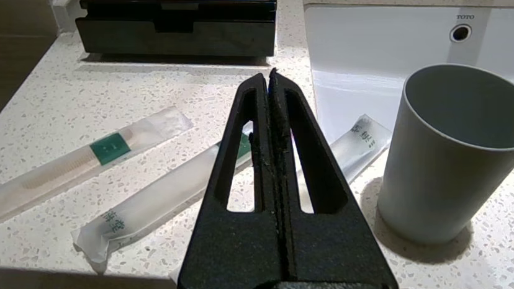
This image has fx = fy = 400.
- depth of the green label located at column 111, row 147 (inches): 14
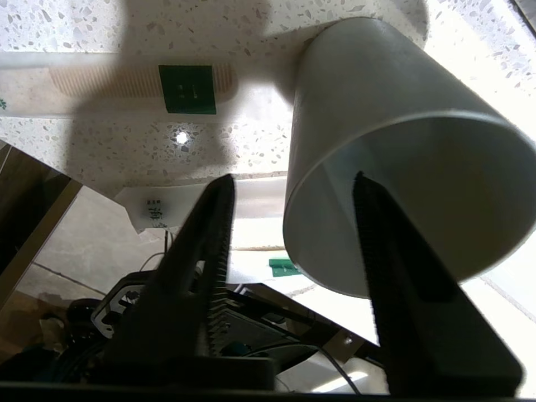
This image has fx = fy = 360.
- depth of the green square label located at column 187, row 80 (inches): 8
